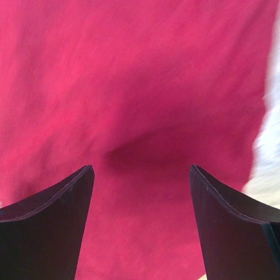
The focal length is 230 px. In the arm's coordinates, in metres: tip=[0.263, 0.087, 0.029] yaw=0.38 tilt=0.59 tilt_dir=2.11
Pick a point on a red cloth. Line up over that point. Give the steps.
Red cloth: at (136, 87)
Going straight down, the gripper lands at: (143, 161)
Error right in the picture ≈ -0.004 m
Error up in the picture ≈ 0.052 m
Picture right, in the arm's axes = (cos(yaw), sin(yaw)) = (cos(0.38), sin(0.38)) = (0.929, 0.371)
Picture up, in the arm's axes = (-sin(yaw), cos(yaw)) = (-0.371, 0.929)
Move = error right × picture right + error up × picture up = -0.004 × (0.929, 0.371) + 0.052 × (-0.371, 0.929) = (-0.023, 0.047) m
Target = tip + move = (0.263, 0.087) + (-0.023, 0.047) = (0.240, 0.134) m
Length of the move = √((-0.023)² + 0.047²) = 0.052 m
Already lined up (within 0.02 m)? 0.052 ≥ 0.02, so no
